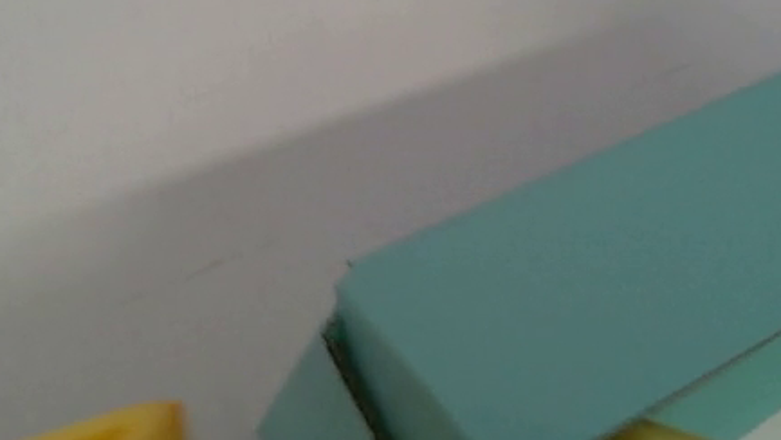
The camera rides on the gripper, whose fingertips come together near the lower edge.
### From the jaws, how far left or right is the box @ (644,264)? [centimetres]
Right: 3.7 centimetres.

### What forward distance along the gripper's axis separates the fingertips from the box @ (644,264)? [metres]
0.011 metres.

